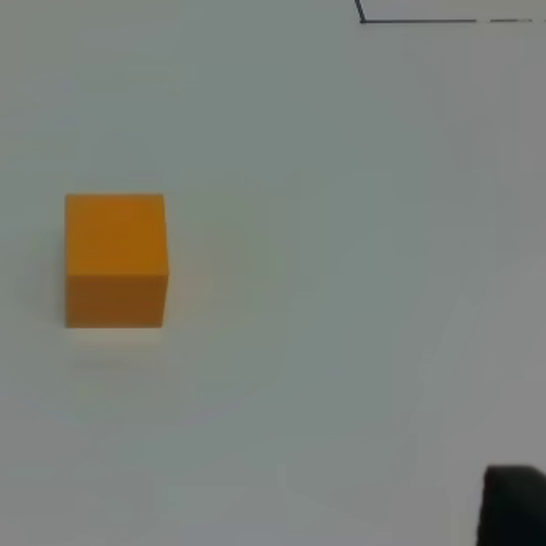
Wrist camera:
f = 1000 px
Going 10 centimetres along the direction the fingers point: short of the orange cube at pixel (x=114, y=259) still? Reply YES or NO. YES.
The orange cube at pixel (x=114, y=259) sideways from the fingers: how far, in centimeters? Left by 3.1 centimetres.
